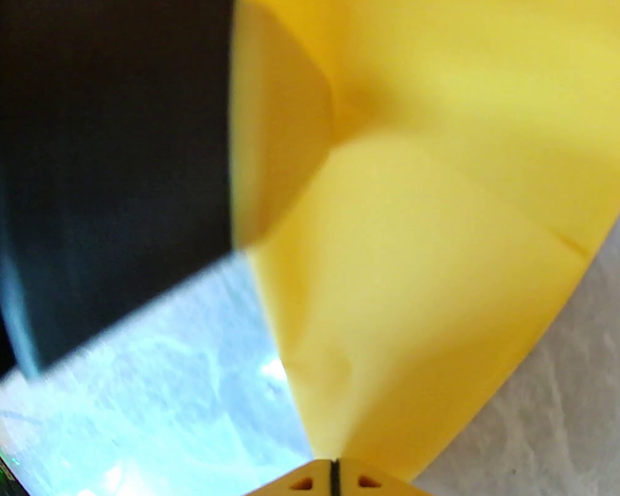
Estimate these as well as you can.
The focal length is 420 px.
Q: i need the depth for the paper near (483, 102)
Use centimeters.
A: That's 7.2 cm.
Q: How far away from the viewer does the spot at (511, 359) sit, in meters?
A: It's 0.075 m away.
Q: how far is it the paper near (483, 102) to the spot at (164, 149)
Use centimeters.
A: Just about 5.9 cm.
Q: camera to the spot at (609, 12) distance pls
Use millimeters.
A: Looks like 55 mm.
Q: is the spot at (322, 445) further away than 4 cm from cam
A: Yes
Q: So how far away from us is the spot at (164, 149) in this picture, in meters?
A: 0.044 m from the camera.
